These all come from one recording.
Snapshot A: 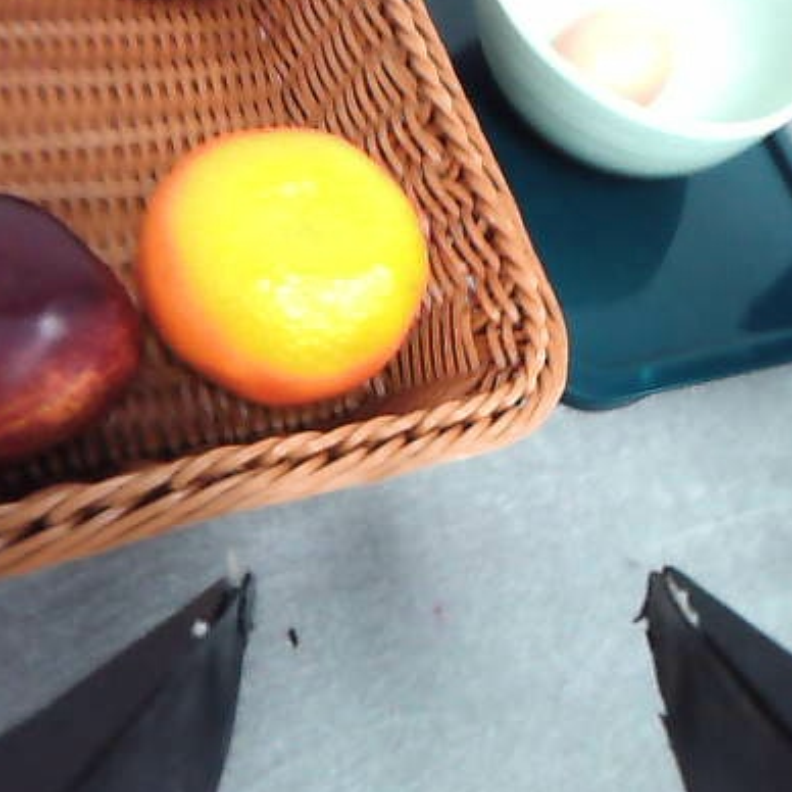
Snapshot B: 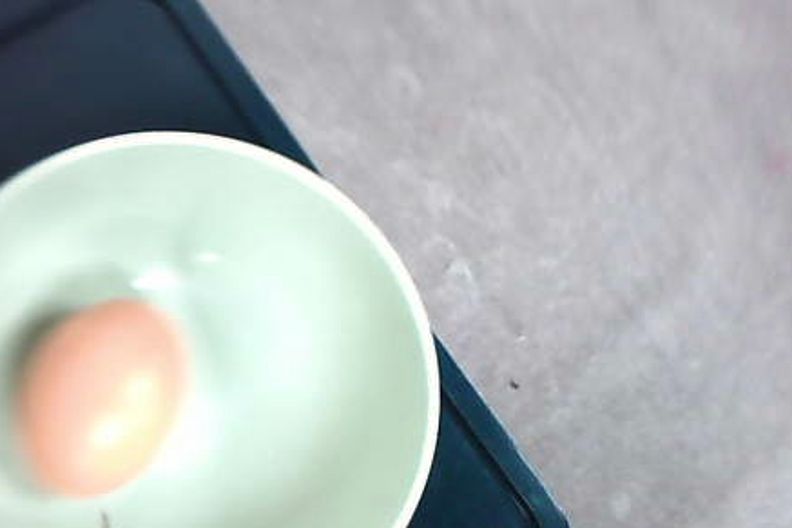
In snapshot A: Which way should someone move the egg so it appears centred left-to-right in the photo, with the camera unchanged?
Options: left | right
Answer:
left
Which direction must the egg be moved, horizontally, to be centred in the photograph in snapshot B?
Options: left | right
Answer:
right
